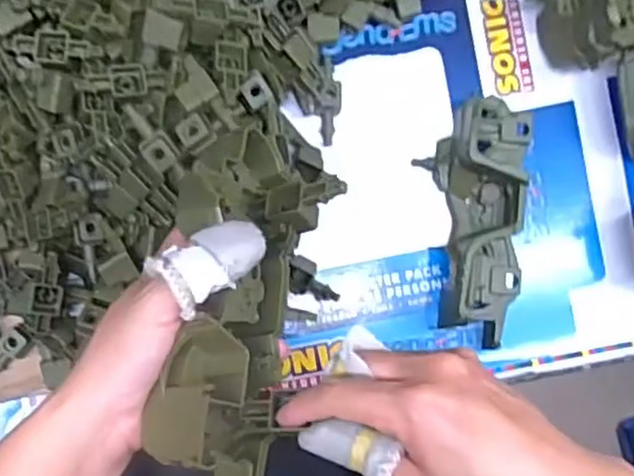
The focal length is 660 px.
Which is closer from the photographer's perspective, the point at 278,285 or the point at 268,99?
the point at 278,285

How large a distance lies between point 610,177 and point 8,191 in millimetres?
458

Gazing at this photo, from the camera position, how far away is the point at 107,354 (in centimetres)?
27.6

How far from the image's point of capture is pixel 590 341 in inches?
21.21

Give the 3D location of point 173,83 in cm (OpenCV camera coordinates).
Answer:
(-9.7, -9.9, 43.9)

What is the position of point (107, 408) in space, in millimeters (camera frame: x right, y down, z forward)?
(-92, 75, 274)

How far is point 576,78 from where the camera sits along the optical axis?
0.559 meters

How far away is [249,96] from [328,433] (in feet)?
0.837

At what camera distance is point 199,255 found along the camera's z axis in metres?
0.285

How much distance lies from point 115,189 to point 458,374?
0.903ft

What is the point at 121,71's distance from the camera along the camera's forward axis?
44.6cm

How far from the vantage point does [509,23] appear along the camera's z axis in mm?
557

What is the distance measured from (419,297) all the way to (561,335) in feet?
0.381

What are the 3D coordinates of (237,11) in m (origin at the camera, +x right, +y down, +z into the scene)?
(-0.054, -0.143, 0.440)

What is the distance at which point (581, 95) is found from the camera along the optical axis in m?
0.560

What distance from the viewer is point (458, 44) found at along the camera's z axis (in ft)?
1.801

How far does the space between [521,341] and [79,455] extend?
1.230 feet

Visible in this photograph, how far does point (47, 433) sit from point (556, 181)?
431 mm

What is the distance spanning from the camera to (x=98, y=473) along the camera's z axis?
0.912 feet
